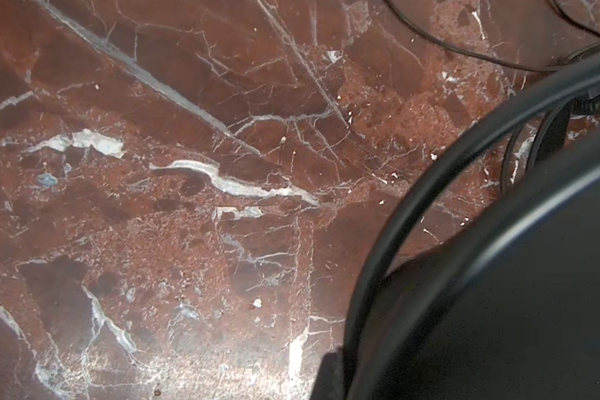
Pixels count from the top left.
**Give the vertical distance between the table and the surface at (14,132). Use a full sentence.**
Measured up from the table, the surface at (14,132) is at 0 mm.

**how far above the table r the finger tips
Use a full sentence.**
The tool tip's height over the table is 223 mm.

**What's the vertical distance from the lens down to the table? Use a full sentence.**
The camera is 314 mm above the table.

